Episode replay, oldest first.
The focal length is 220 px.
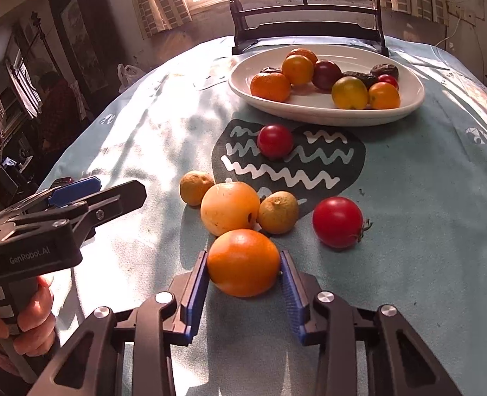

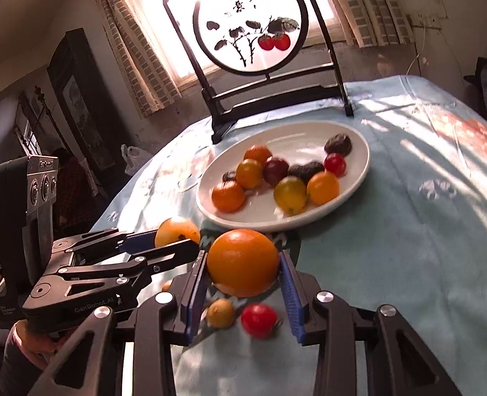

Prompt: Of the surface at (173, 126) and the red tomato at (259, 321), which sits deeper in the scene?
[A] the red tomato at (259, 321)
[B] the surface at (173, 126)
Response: B

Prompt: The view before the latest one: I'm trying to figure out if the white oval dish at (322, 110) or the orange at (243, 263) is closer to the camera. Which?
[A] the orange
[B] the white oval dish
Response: A

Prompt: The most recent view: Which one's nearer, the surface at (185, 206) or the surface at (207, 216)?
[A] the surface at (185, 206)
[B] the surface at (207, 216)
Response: B

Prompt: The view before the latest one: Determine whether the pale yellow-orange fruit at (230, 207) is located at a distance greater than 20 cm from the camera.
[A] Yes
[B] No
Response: B

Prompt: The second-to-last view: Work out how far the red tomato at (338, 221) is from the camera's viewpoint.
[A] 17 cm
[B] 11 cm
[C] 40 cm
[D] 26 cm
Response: B

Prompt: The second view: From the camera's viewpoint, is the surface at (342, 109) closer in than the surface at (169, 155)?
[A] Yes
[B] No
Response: A

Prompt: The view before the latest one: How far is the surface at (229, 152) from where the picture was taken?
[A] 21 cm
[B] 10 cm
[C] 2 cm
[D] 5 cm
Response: A

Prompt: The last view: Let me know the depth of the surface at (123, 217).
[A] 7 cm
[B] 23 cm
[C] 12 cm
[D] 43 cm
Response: D

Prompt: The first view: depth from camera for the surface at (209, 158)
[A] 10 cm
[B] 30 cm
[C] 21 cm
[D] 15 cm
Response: C

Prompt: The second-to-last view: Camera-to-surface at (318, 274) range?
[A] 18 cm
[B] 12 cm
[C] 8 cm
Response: B

